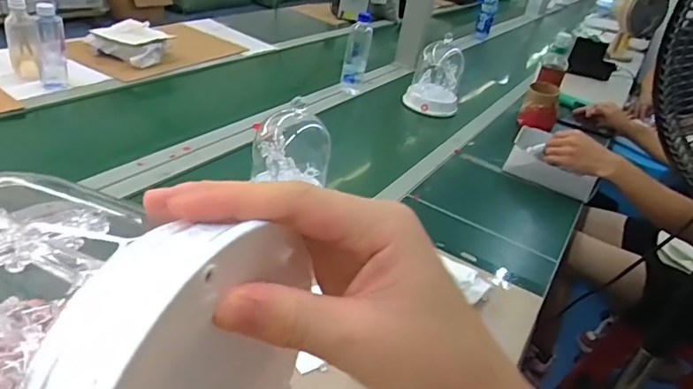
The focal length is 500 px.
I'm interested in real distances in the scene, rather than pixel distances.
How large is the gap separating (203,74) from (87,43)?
303mm

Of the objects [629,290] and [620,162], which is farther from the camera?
[629,290]

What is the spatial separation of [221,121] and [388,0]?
4.259ft

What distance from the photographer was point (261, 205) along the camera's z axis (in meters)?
0.19

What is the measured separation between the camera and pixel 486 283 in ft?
2.47

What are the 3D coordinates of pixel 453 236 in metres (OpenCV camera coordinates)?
(0.212, 0.083, 0.987)

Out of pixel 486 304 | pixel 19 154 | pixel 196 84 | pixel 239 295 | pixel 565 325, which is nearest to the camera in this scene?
pixel 239 295

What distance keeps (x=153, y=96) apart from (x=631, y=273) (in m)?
1.30

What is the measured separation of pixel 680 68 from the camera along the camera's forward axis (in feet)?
1.79

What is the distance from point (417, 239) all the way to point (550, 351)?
1.57m

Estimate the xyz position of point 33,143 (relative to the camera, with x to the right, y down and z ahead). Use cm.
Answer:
(-69.5, -11.3, 110.8)

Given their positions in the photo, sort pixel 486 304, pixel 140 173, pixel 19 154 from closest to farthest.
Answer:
pixel 486 304 < pixel 140 173 < pixel 19 154

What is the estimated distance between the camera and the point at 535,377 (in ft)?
5.01

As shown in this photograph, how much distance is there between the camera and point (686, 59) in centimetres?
54.3

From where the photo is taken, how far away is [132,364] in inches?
5.56

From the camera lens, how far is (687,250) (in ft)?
3.83

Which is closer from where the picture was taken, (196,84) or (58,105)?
(58,105)

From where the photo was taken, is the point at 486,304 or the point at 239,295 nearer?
the point at 239,295

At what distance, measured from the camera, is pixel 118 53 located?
4.394 ft

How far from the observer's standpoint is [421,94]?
4.715ft

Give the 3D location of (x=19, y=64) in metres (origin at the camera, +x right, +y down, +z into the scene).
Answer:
(-0.743, -0.295, 1.136)

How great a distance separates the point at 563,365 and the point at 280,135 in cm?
130.0

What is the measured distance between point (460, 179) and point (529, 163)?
0.17 m
